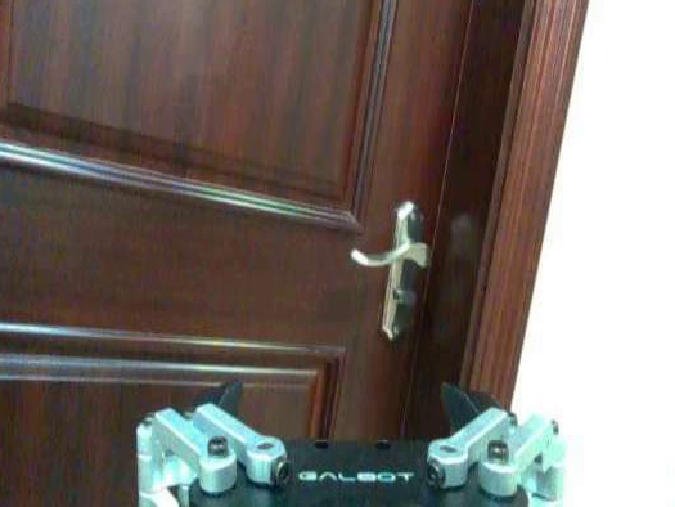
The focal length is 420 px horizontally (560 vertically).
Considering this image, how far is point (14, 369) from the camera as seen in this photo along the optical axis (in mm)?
411

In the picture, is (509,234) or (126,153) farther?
(509,234)

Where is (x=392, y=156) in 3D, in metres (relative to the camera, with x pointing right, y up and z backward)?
(0.071, 0.095, -0.549)

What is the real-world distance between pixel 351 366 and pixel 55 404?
34.6 cm

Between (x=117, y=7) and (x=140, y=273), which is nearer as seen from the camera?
(x=117, y=7)

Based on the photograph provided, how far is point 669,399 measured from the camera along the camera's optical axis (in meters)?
0.721

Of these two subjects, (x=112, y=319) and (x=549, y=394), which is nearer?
(x=112, y=319)

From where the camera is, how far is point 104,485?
0.462 metres

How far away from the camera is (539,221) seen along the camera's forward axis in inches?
19.98

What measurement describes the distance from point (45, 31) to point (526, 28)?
0.507 metres

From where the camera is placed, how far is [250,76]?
1.525 feet

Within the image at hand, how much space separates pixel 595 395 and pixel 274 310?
495mm

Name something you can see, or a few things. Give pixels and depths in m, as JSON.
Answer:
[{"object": "silver lever handle", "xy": [396, 264], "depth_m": 0.560}]

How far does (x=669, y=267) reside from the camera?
667 millimetres

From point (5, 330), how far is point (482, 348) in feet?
1.704

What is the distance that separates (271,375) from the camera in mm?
523

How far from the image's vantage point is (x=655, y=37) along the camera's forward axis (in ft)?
1.904

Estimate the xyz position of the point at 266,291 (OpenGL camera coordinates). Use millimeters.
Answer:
(-87, -34, -505)
